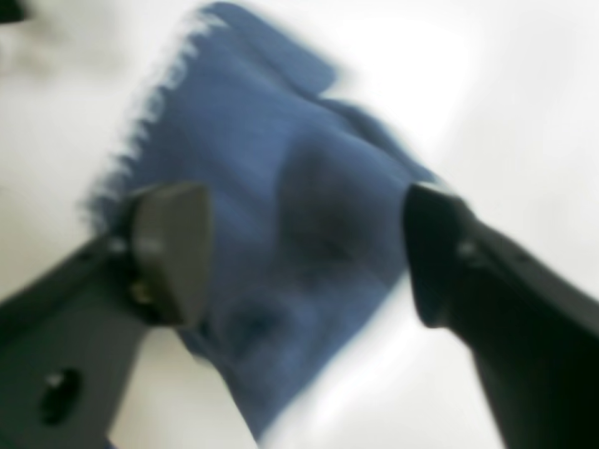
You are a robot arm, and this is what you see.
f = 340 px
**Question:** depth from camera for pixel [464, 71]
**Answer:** 10.7 inches

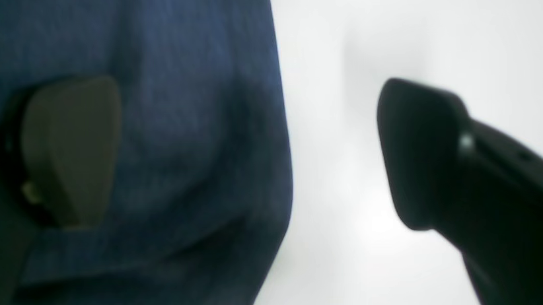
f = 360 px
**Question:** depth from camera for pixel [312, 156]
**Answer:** 7.7 inches

